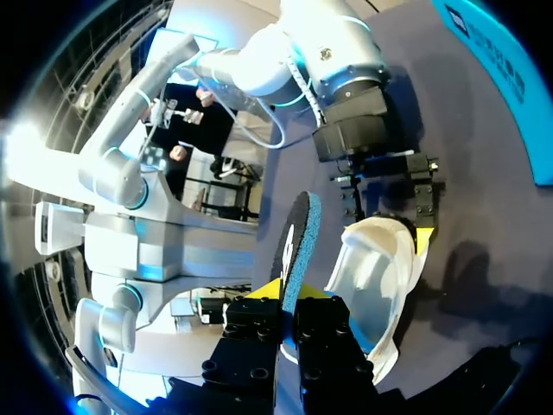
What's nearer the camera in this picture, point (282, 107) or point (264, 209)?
point (282, 107)
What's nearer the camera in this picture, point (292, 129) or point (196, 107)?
point (292, 129)
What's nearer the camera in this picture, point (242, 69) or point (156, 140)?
point (242, 69)
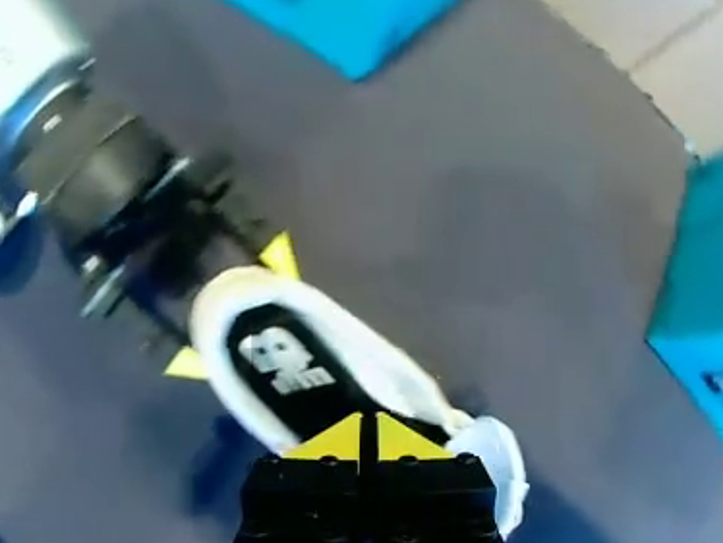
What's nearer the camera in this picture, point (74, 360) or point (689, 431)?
point (74, 360)
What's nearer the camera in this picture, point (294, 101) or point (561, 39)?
point (294, 101)
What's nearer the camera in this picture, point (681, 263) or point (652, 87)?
point (681, 263)
